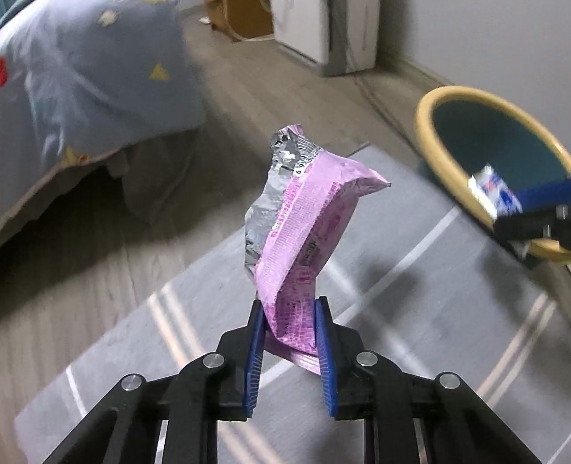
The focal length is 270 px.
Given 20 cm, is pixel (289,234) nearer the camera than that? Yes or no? Yes
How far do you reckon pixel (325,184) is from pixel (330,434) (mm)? 155 mm
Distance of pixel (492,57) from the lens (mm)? 461 mm
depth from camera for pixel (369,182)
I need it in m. 0.108 m
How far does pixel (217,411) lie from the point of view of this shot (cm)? 6.3 cm
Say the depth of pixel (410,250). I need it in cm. 20.2 cm
